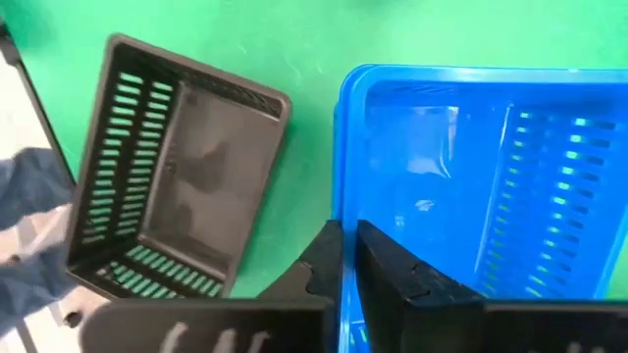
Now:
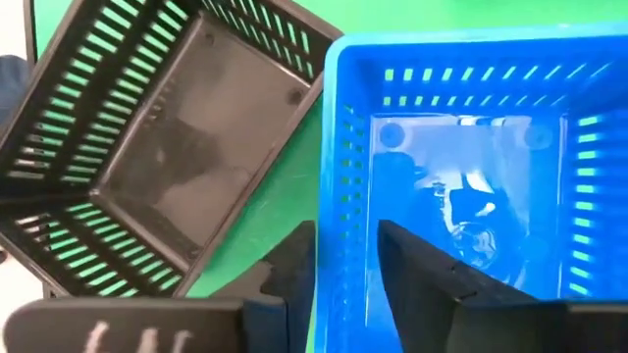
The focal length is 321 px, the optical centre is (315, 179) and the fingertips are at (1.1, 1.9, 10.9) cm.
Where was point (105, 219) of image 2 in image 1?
[155, 254]
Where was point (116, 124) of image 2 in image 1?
[143, 183]
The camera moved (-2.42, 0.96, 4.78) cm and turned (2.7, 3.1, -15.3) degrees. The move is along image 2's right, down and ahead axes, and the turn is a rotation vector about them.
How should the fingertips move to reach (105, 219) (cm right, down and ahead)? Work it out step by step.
Same point in image 1: (155, 254)
Lens distortion: small
Corrected for the turn = (155, 254) rotated by (-2.7, -3.1, 15.3) degrees = (114, 223)
Disparity in x = 114 − 105 = 9 px, too small to triangulate
Depth by eye ≈ 19.2 cm
Right of the camera = (x − centre x) × depth ÷ focal length = (105 − 315) × 19.2 ÷ 321 = -12.6 cm
Down from the camera = (y − centre y) × depth ÷ focal length = (219 − 179) × 19.2 ÷ 321 = 2.4 cm
Offset = (right, down, depth) − fingertips = (-12.6, 2.4, 19.2) − (1.1, 1.9, 10.9) = (-13.7, 0.5, 8.3) cm
Would closing now pinch that exact spot? no
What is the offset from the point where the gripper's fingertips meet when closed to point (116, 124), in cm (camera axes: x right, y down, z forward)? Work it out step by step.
Same point in image 1: (143, 183)
Lens distortion: small
Corrected for the turn = (143, 183) rotated by (-2.7, -3.1, 15.3) degrees = (124, 149)
Disparity in y = 149 − 124 = 25 px
Pixels from centre = 149 − 179 = -30 px
Depth = (focal length × move down − pixels from centre × move ahead) ÷ disparity = (321 × 0.96 − (-30) × 4.78) ÷ 25 = (308.16 − (-143.4)) ÷ 25 = 451.56 ÷ 25 = 18.1 cm
Right of the camera = (x − centre x) × depth ÷ focal length = (116 − 315) × 18.1 ÷ 321 = -11.2 cm
Down from the camera = (y − centre y) × depth ÷ focal length = (124 − 179) × 18.1 ÷ 321 = -3.1 cm
Offset = (right, down, depth) − fingertips = (-11.2, -3.1, 18.1) − (1.1, 1.9, 10.9) = (-12.3, -5.0, 7.2) cm
Would closing now pinch that exact spot? no
